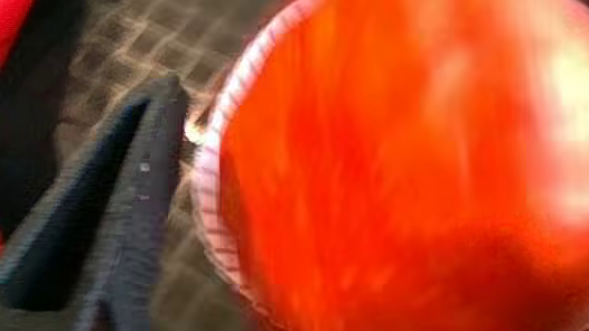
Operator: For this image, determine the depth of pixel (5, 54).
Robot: 213 mm
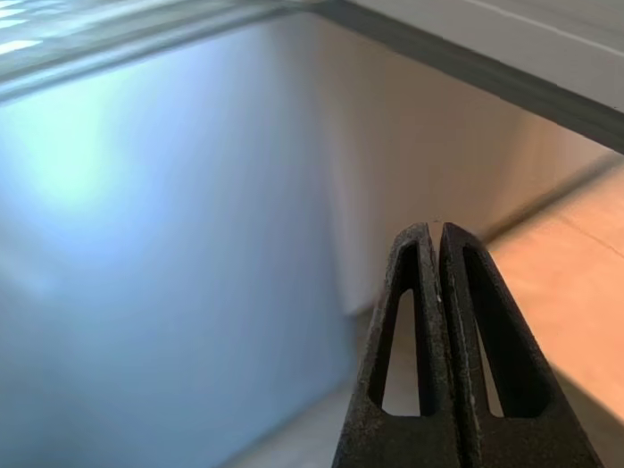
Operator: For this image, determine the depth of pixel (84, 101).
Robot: 609 mm
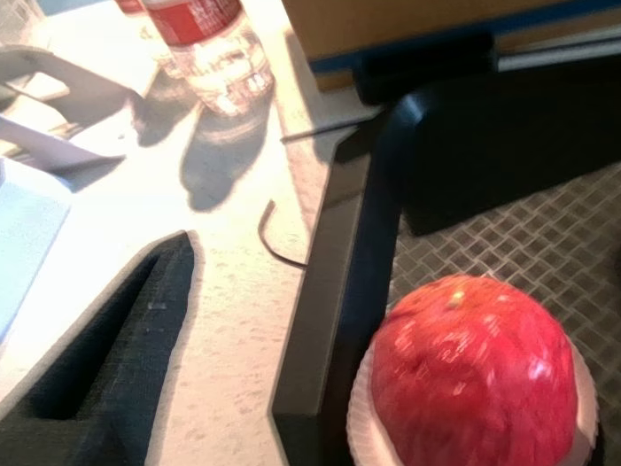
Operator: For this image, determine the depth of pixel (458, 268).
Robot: 320 mm
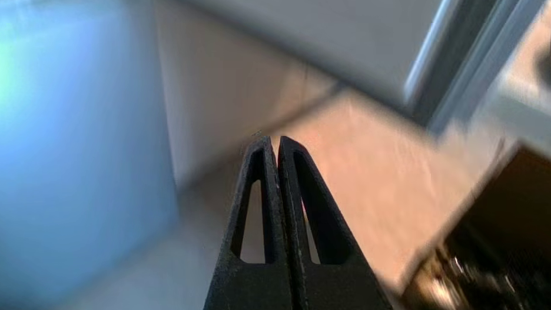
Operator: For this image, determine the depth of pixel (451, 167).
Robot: 1557 mm
